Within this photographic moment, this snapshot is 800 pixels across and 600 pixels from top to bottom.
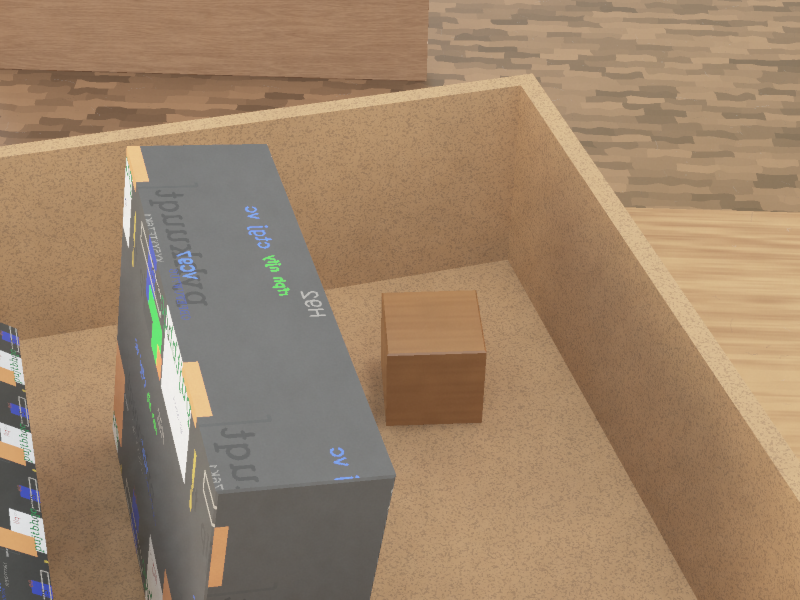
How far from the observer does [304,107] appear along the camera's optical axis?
76.5cm

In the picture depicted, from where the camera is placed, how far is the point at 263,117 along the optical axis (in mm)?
757

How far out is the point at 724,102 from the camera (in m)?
2.580

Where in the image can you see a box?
(237, 392)

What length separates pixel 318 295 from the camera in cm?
57.2

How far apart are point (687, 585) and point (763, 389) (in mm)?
149

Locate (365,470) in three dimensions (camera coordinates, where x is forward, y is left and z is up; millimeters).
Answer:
(498, 12, -58)

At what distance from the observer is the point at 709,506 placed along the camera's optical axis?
25.03 inches

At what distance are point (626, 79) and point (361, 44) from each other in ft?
1.570

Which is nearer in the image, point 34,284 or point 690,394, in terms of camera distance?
point 690,394

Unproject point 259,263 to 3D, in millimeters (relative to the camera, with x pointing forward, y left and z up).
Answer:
(583, 55, 14)

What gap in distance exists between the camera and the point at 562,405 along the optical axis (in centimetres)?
76.4

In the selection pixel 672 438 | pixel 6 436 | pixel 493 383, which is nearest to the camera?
pixel 6 436

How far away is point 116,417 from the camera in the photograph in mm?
716

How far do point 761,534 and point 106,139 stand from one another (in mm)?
371

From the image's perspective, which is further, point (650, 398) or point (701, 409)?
point (650, 398)

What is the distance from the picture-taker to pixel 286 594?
1.707 feet

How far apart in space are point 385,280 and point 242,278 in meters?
0.274
